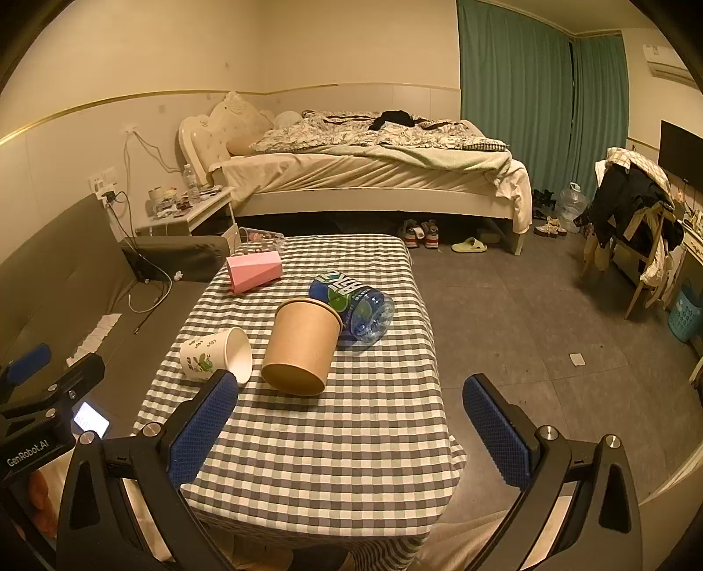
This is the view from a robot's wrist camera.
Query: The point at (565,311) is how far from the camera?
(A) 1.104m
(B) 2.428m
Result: A
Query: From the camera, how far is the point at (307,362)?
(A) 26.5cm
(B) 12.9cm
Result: A
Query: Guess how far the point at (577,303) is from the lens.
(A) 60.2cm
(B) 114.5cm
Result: B
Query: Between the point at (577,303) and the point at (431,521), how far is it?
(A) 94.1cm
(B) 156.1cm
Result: B
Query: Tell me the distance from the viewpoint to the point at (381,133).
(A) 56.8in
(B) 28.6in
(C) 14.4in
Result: A
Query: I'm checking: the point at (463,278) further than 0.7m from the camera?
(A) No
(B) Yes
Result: B
